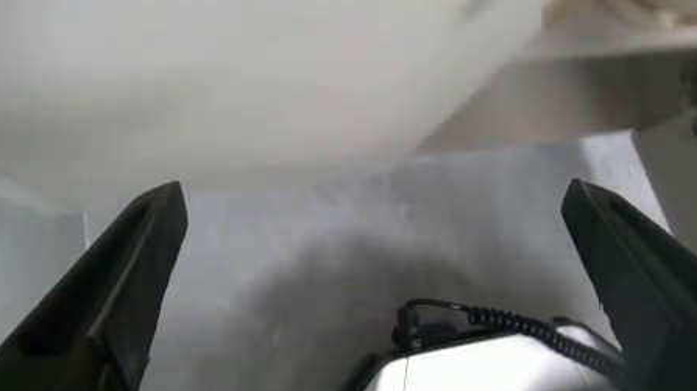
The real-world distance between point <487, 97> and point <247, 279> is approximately 41.8 cm.
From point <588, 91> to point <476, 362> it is 42.6 cm.
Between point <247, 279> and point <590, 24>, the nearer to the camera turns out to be point <590, 24>.
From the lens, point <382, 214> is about 77.7 cm away.
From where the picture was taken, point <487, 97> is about 69.6 cm away.
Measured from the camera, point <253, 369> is 70.3 cm away.
